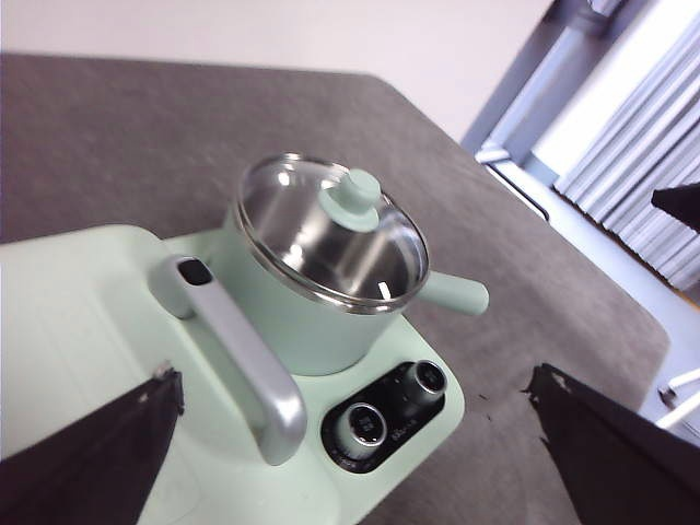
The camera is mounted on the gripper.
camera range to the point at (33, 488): 3 in
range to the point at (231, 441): 11 in
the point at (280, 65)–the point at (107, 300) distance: 28 in
